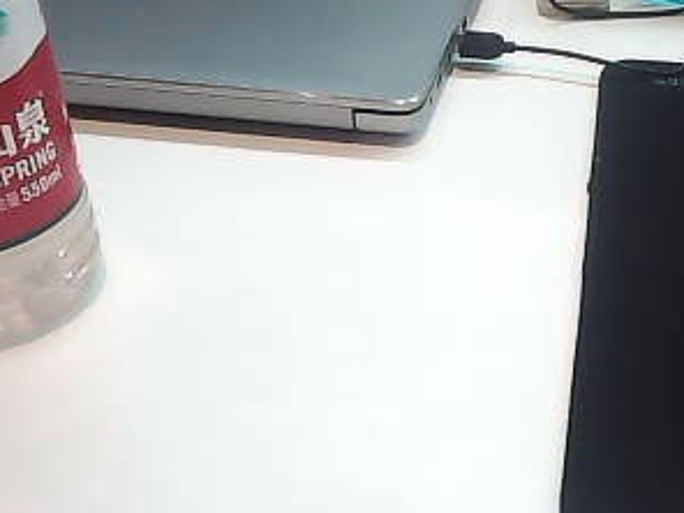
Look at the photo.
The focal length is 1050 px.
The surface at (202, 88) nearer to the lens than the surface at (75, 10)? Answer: yep
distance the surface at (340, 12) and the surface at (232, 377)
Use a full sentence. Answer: The vector from the surface at (340, 12) to the surface at (232, 377) has a length of 231 mm.
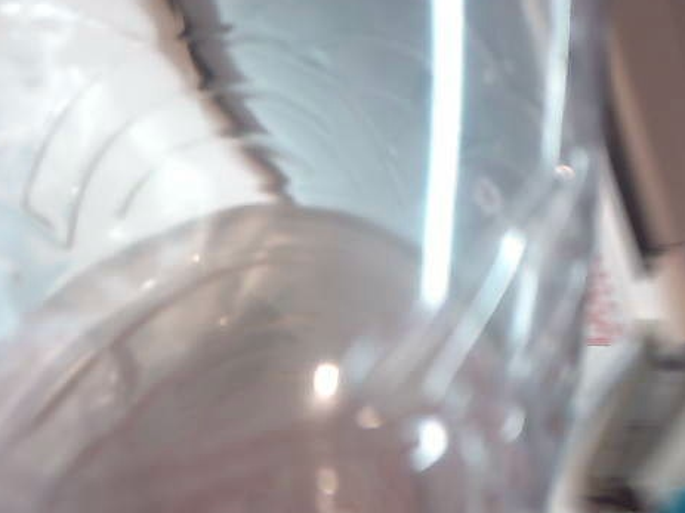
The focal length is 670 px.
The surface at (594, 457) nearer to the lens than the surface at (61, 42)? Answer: nope
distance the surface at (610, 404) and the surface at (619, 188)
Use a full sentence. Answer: The vector from the surface at (610, 404) to the surface at (619, 188) has a length of 171 mm.
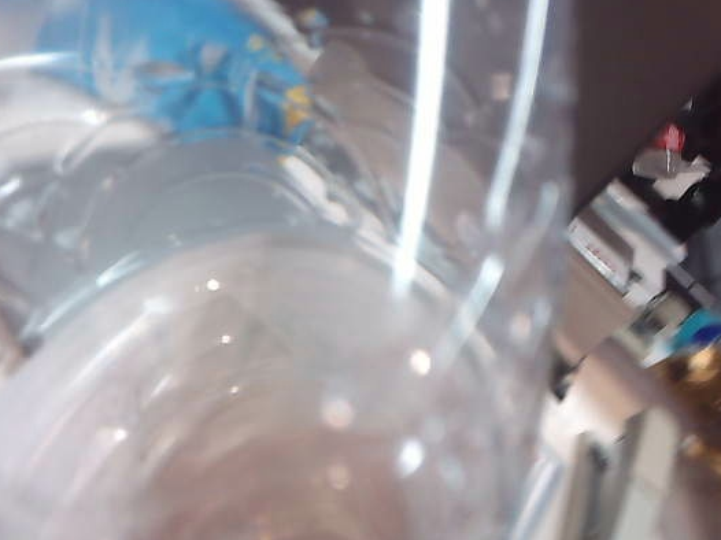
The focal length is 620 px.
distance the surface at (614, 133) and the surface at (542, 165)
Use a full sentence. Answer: The vector from the surface at (614, 133) to the surface at (542, 165) has a length of 64 mm.
